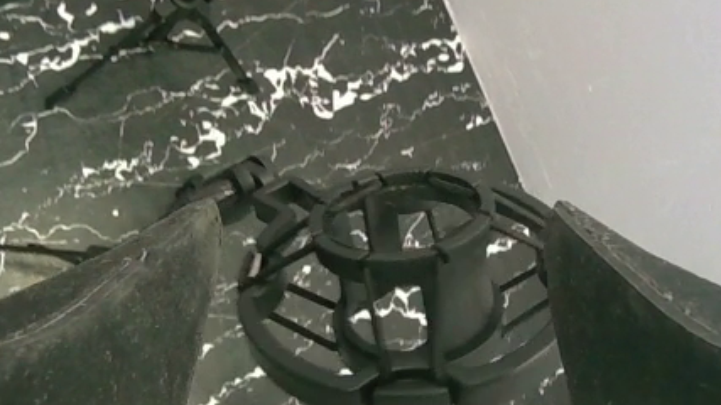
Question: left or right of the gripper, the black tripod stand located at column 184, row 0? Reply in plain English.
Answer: left

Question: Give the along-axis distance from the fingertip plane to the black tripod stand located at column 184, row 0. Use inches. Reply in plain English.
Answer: Approximately 11.5 in.

